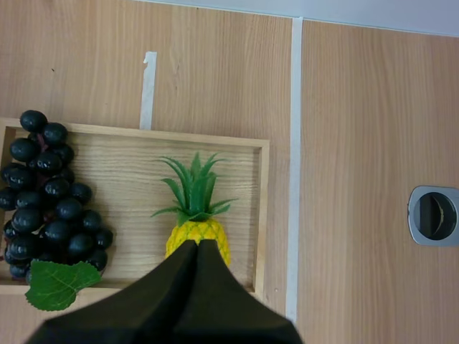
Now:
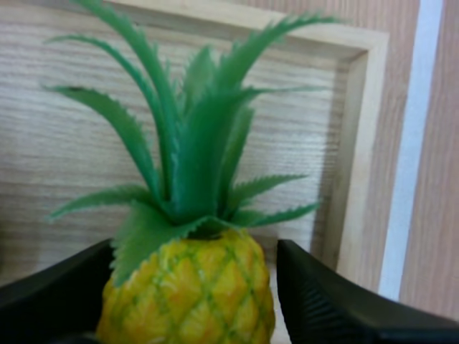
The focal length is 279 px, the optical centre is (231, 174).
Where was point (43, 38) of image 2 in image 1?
[132, 151]
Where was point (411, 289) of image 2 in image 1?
[304, 250]
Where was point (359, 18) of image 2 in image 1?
[263, 128]
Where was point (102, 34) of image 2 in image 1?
[155, 148]
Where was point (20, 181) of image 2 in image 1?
[123, 210]
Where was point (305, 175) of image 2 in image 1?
[243, 199]
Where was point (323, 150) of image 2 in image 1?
[251, 187]
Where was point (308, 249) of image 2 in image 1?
[249, 232]
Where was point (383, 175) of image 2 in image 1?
[283, 196]
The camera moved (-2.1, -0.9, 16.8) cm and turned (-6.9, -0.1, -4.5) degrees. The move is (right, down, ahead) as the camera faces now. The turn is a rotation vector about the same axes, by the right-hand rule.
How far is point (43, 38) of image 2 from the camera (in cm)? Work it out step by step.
Same point in image 1: (132, 151)
Lens distortion: small
With the camera's turn undone = (132, 151) rotated by (6.9, 0.1, 4.5) degrees = (134, 109)
Shift in x = 134 − 43 = 91 px
Pixels from centre = 134 − 231 = -97 px
Depth = (focal length × move right − pixels from centre × move ahead) / shift = (279 × (-2.1) − (-97) × 16.8) / 91 = (-585.9 − (-1629.6)) / 91 = 1043.7 / 91 = 11.5 cm
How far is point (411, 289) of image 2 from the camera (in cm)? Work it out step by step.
Same point in image 1: (304, 250)
Lens distortion: small
With the camera's turn undone = (304, 250) rotated by (6.9, 0.1, 4.5) degrees = (298, 220)
Shift in x = 298 − 411 = -113 px
Pixels from centre = 298 − 231 = 67 px
Depth = (focal length × move right − pixels from centre × move ahead) / shift = (279 × (-2.1) − 67 × 16.8) / (-113) = (-585.9 − 1125.6) / (-113) = -1711.5 / (-113) = 15.1 cm
